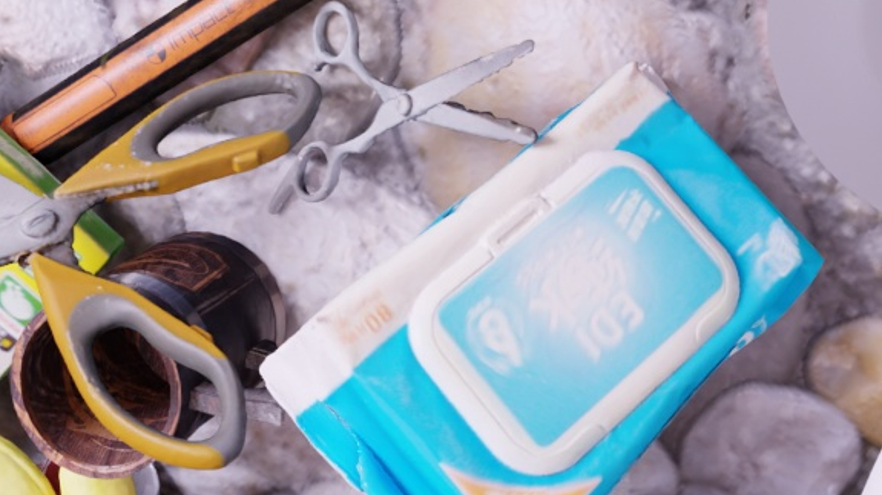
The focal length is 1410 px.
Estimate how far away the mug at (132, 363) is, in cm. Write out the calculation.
Endpoints: (12, 406), (286, 307)
Physical size ≈ 12.3 cm
Apparent size = √((286 - 12)² + (406 - 307)²) = 291 px
Distance = focal length · physical size / apparent size = 1410 · 12.3 / 291 = 59.6 cm
